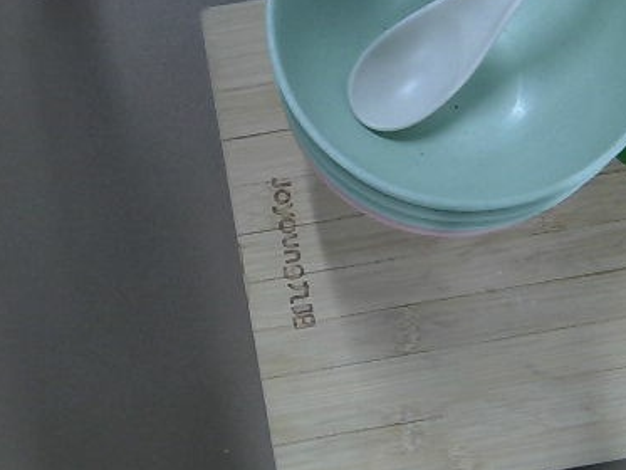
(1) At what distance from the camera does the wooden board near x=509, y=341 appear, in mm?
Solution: about 352 millimetres
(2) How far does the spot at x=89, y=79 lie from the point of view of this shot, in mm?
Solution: about 382 millimetres
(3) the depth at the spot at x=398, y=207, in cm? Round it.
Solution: about 26 centimetres
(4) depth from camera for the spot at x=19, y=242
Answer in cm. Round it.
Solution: about 38 centimetres
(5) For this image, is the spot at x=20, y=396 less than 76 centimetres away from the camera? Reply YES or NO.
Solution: YES
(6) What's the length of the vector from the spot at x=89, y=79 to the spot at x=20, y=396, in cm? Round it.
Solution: about 15 centimetres
